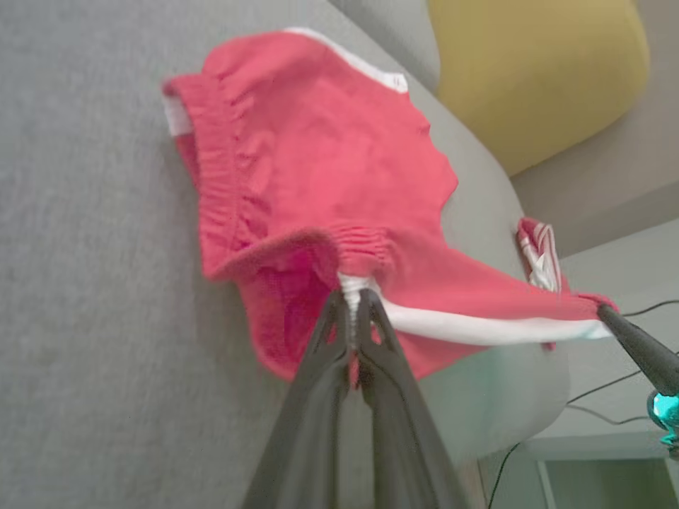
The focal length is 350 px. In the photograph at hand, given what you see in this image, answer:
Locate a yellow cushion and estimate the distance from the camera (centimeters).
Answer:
(537,71), 67.0 centimeters

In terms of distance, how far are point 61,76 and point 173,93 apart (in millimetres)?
46

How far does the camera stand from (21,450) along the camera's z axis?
11.5 cm

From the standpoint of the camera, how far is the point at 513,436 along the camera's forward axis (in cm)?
37.6

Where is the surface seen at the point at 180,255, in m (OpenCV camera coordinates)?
(-0.075, 0.001, 0.164)

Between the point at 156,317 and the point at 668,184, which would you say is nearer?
the point at 156,317

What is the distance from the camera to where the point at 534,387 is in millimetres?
423

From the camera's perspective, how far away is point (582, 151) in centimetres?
84.3

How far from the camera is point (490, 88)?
2.381 feet

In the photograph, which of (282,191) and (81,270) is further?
(282,191)

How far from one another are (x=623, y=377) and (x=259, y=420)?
1134 millimetres

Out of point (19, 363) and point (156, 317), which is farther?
point (156, 317)

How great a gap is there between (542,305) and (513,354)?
0.16 metres

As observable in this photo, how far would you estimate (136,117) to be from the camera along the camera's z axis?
16.9 centimetres

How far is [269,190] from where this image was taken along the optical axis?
0.19m

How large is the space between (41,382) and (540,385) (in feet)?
1.66

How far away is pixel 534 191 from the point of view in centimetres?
91.7

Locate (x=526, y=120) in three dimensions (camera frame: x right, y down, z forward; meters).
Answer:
(0.411, -0.295, 0.749)
